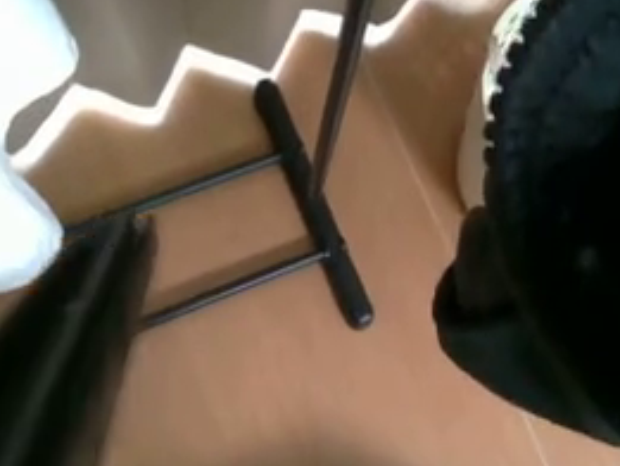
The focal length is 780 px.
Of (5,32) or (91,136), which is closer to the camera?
(5,32)

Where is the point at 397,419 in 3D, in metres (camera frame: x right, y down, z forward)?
(0.126, 0.269, 1.104)

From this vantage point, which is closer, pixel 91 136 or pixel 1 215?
pixel 1 215

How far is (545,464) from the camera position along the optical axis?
109.4cm

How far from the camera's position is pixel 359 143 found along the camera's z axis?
1.234m

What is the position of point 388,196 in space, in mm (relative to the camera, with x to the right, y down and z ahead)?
(122, -58, 1212)

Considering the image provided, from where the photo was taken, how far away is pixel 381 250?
1.184 m

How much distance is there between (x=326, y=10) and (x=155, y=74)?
27.4cm

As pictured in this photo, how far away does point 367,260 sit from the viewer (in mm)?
1177

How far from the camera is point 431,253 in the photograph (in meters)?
1.188

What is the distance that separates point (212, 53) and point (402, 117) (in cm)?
31.5

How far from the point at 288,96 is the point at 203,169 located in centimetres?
18.8

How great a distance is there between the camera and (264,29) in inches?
45.69

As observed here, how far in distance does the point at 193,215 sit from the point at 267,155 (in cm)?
14.4

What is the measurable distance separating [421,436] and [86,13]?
0.714 metres

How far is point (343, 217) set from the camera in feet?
3.924

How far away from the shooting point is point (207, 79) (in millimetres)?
1237

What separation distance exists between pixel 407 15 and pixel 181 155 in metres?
0.452

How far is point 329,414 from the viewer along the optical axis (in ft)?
3.611

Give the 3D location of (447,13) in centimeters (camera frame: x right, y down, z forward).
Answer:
(23.3, -37.5, 131.8)
